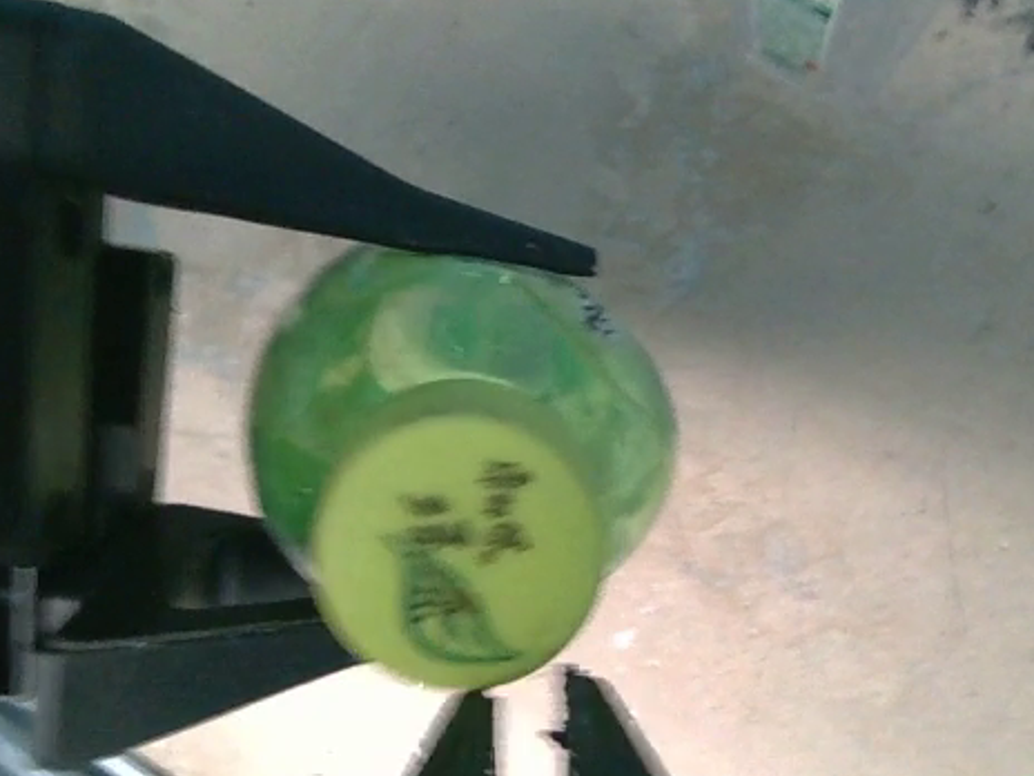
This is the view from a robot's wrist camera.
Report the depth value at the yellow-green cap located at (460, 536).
About 85 millimetres.
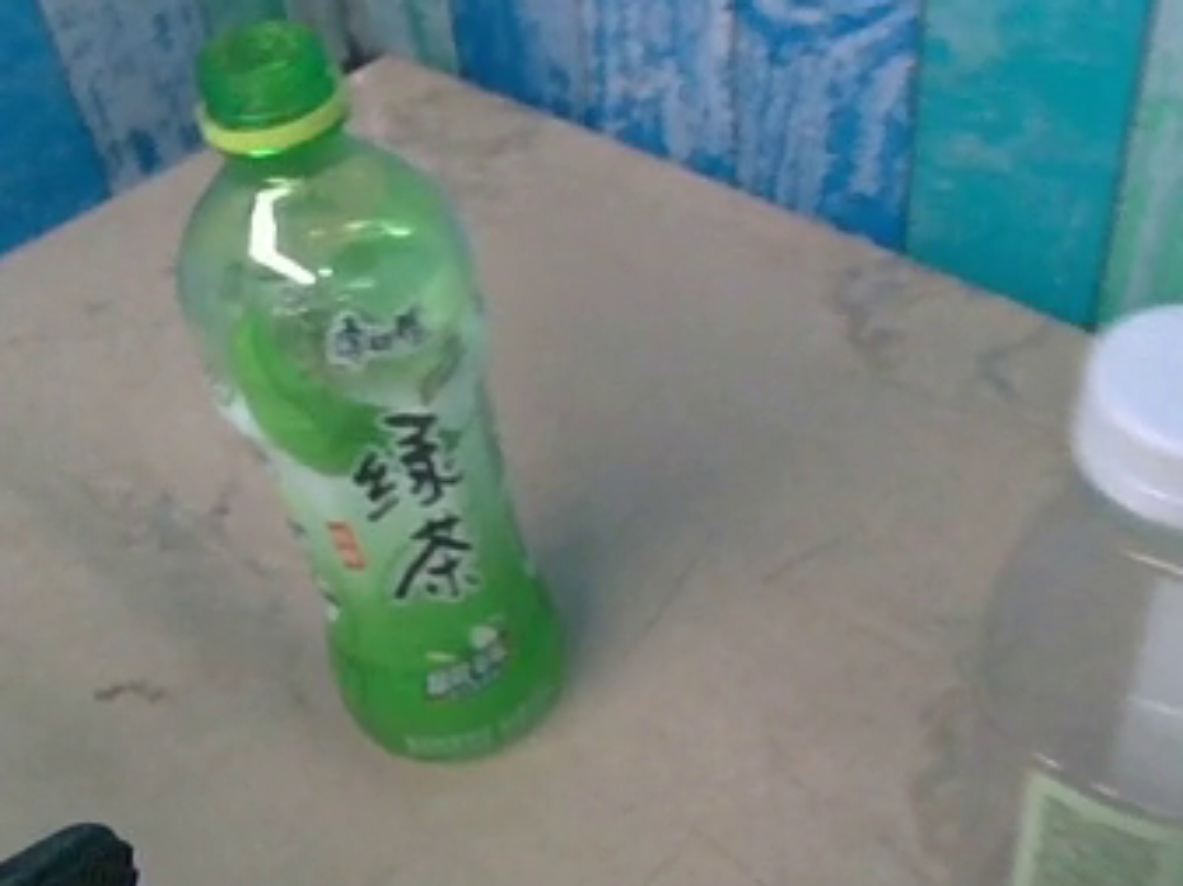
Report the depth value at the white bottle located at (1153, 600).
About 234 millimetres.
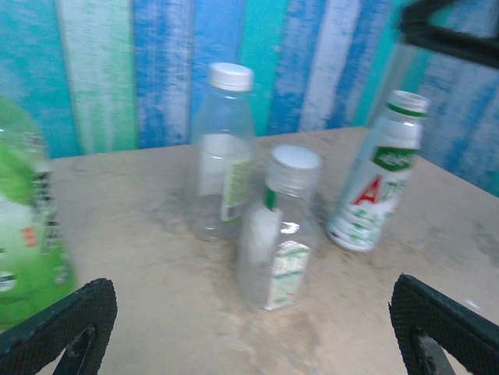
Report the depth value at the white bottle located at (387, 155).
About 326 millimetres.
